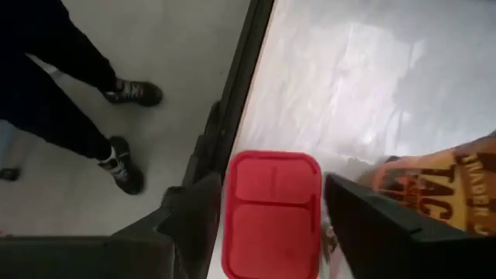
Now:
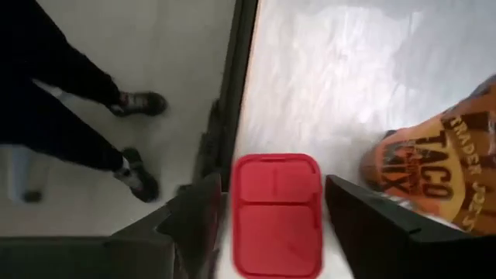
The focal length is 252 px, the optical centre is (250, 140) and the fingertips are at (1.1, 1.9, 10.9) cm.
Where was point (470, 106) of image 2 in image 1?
[489, 146]
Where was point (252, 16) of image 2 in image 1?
[264, 23]
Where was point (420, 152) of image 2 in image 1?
[423, 182]
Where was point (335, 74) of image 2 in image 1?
[342, 92]
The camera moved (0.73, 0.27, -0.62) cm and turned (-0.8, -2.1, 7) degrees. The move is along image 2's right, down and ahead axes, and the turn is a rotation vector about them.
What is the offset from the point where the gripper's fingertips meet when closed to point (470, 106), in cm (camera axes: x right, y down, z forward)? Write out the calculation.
Match in image 1: (489, 146)
Lens distortion: small
Corrected for the turn = (489, 146) rotated by (0.8, 2.1, -7) degrees = (506, 112)
Disparity in x = 506 - 470 = 36 px
Pixels from centre = 506 - 250 = 256 px
Depth = (focal length * move right - pixels from centre * move ahead) / disparity = (252 * 0.73 - 256 * (-0.62)) / 36 = (183.96 - (-158.72)) / 36 = 342.68 / 36 = 9.5 cm
Right of the camera ~ 8.5 cm
Down from the camera ~ -1.3 cm
Offset = (right, down, depth) - fingertips = (8.5, -1.3, 9.5) - (1.1, 1.9, 10.9) = (7.4, -3.2, -1.4) cm
Would closing now pinch that exact spot? no
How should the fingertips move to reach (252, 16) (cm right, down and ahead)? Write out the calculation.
Match in image 1: (264, 23)
Lens distortion: small
Corrected for the turn = (264, 23) rotated by (0.8, 2.1, -7) degrees = (259, 17)
Disparity in x = 259 - 252 = 7 px, too small to triangulate
Depth by eye ~ 23.5 cm
Right of the camera ~ 0.1 cm
Down from the camera ~ -11.7 cm
Offset = (right, down, depth) - fingertips = (0.1, -11.7, 23.5) - (1.1, 1.9, 10.9) = (-1.0, -13.6, 12.6) cm
Would closing now pinch that exact spot? no
